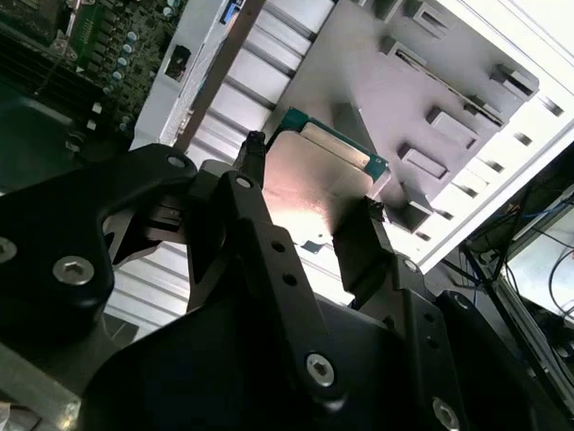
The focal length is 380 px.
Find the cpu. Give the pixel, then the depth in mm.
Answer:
(325, 190), 144 mm

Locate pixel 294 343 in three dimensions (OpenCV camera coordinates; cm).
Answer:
(0.1, 2.2, 6.4)

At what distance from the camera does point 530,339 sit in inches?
43.60

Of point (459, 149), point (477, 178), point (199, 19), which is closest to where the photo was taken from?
point (199, 19)

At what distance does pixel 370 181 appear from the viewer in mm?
143

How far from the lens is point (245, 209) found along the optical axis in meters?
0.10

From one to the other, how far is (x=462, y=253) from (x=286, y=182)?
144.5cm

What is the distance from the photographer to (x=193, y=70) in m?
0.22

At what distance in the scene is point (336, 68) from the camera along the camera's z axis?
14.51 inches

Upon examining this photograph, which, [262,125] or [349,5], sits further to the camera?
[262,125]

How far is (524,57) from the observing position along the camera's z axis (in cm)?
36.6

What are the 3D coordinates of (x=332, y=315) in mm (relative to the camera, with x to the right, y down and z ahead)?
(10, 23, 85)

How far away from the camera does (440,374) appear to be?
0.08 m

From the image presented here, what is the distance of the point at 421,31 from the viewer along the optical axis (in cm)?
34.9

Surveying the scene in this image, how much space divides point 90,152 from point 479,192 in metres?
0.44

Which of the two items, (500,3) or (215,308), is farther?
(500,3)

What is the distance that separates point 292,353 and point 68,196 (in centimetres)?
5.6

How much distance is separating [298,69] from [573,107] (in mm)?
293
